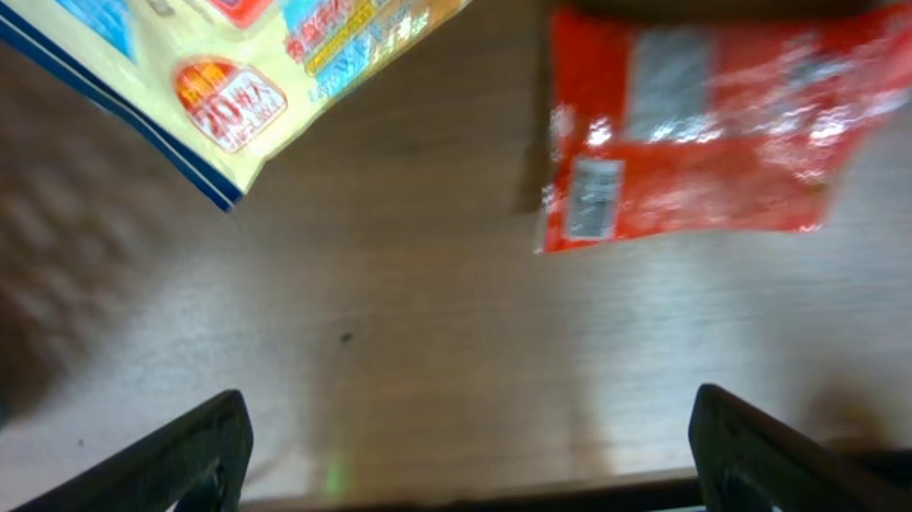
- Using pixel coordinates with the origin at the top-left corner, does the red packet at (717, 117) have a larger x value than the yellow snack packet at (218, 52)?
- Yes
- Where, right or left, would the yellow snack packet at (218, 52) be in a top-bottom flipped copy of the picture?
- Left
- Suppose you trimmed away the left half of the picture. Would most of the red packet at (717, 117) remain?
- Yes
